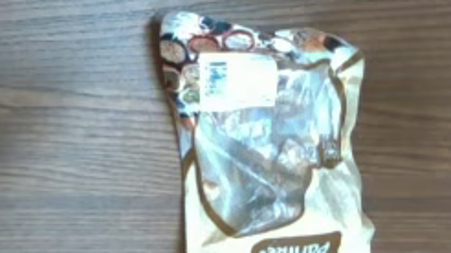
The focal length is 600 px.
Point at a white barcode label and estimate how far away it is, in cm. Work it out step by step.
Position in the image: (239, 76)
Edges: (200, 82), (277, 82)
Span in the image = 277 − 200 = 77 px
Actual span ≈ 5.5 cm
Distance from the camera = focal length × actual span ÷ span in the image = 600 × 5.5 ÷ 77 = 42.9 cm
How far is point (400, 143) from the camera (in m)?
0.457
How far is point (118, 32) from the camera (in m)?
0.396
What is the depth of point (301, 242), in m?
0.442
